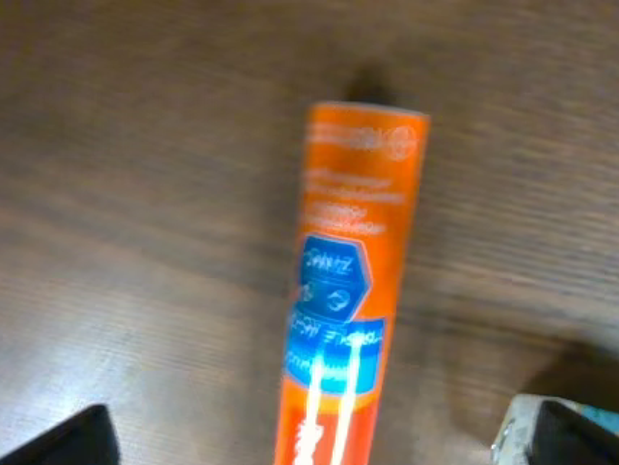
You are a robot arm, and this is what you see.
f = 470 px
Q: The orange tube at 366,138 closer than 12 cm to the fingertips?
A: Yes.
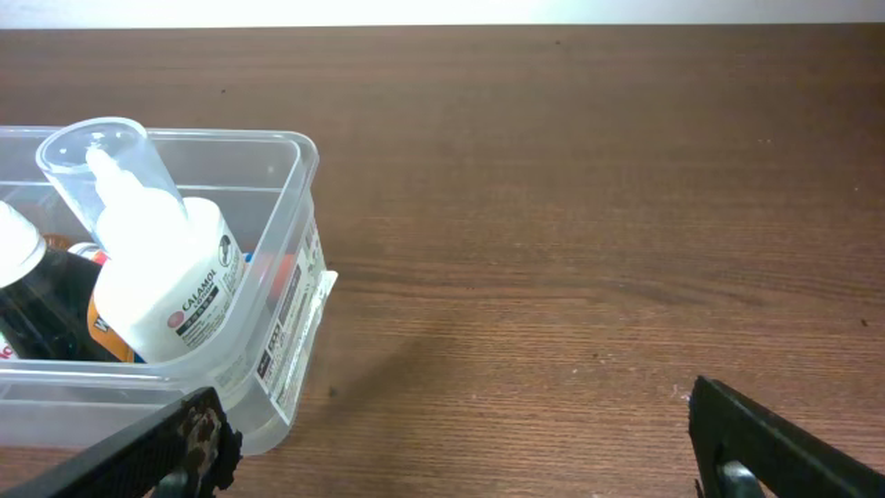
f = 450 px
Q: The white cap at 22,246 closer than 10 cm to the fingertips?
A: No.
